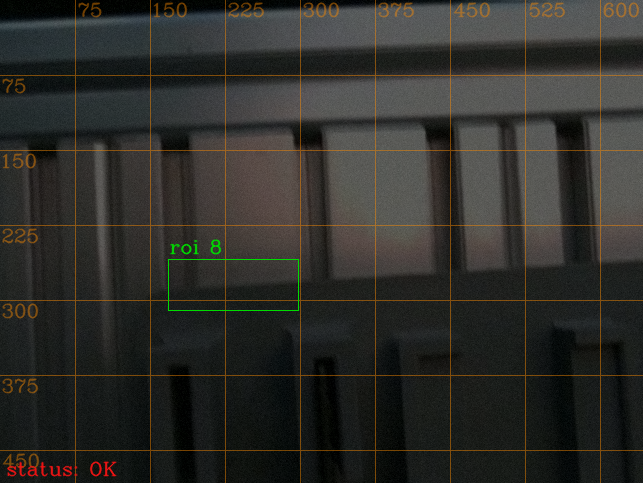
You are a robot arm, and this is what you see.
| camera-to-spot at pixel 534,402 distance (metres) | 0.175 |
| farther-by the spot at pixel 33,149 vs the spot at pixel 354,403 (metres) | 0.029 |
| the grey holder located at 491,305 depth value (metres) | 0.177 |
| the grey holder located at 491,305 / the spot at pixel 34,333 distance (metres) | 0.133 |
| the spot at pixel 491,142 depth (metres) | 0.187 |
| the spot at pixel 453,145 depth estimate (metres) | 0.188 |
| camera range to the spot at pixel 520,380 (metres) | 0.176 |
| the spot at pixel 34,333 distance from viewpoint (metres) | 0.173 |
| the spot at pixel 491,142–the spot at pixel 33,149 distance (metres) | 0.138 |
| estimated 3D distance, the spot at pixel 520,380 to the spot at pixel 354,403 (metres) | 0.055 |
